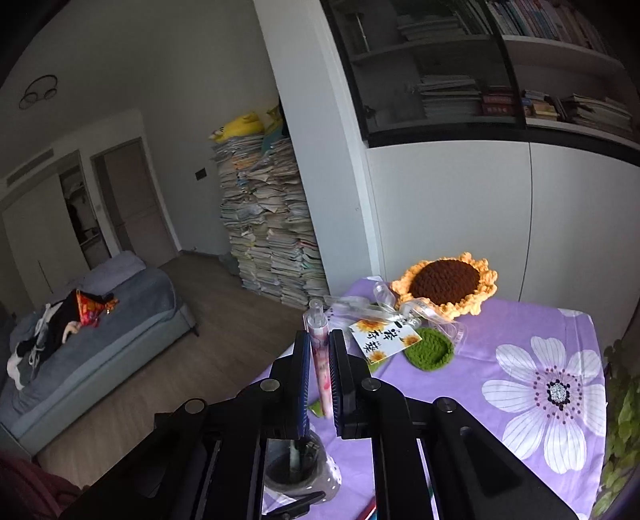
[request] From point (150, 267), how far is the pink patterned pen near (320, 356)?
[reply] 1883 millimetres
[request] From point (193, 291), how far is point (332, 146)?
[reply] 1876 millimetres
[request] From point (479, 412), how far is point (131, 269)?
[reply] 2190 millimetres
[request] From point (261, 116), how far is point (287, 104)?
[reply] 761 millimetres
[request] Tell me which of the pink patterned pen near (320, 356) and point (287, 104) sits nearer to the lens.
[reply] the pink patterned pen near (320, 356)
